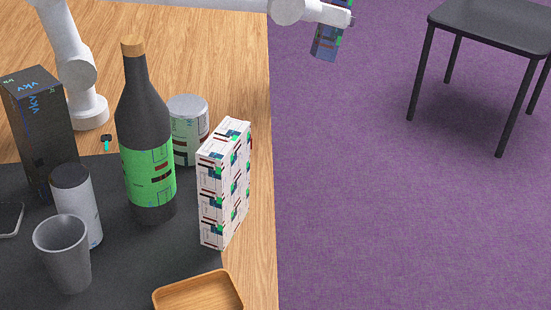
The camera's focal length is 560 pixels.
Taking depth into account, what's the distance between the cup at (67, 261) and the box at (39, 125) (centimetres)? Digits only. 21.6
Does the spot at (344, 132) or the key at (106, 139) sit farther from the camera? spot at (344, 132)
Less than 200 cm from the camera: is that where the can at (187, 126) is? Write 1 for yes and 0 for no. 1
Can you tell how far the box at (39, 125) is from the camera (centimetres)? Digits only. 80.9
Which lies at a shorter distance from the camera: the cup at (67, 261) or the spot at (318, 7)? cup at (67, 261)
